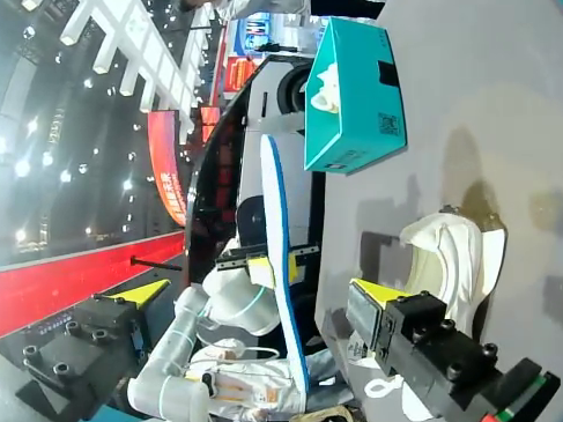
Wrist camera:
the point at (105, 191) camera depth = 500.8 cm
depth to the point at (348, 131) = 40.3 cm
farther one between the point at (402, 298) and the point at (94, 88) = the point at (94, 88)
the point at (402, 298) to the point at (94, 88) dist = 650.1 cm
deeper of the point at (186, 395) and the point at (265, 228) = the point at (186, 395)
sensor-to-point at (168, 153) distance = 575.4 cm
